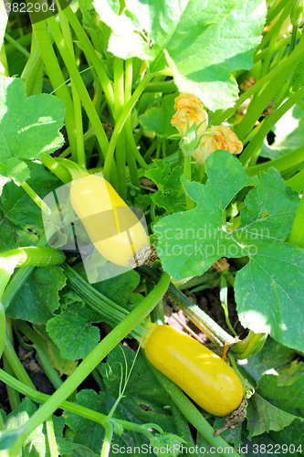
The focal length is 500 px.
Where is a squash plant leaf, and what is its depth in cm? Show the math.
Location: (251, 240)
Edge pixels: (207, 160), (302, 350)
Size in the image = √((302 − 207)² + (350 − 160)²) = 212 px
Real size ≈ 25.3 cm
Depth = focal length × real size / size in the image = 500 × 25.3 / 212 = 59.7 cm
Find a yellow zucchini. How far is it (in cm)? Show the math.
Location: (193, 369)
Edge pixels: (146, 331), (238, 406)
Size in the image = √((238 − 146)² + (406 − 331)²) = 119 px
Real size ≈ 16.9 cm
Depth = focal length × real size / size in the image = 500 × 16.9 / 119 = 71.0 cm
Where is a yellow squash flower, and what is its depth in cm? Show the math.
Location: (216, 143)
Edge pixels: (192, 154), (235, 135)
Size in the image = √((235 − 192)² + (154 − 135)²) = 47 px
Real size ≈ 6.7 cm
Depth = focal length × real size / size in the image = 500 × 6.7 / 47 = 71.3 cm
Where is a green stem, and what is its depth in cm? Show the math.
Location: (56, 78)
Edge pixels: (39, 23), (74, 158)
Size in the image = √((74 − 39)² + (158 − 23)²) = 139 px
Real size ≈ 20.0 cm
Depth = focal length × real size / size in the image = 500 × 20.0 / 139 = 71.9 cm
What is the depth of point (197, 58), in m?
0.589
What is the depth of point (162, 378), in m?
0.744
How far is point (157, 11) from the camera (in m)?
0.582
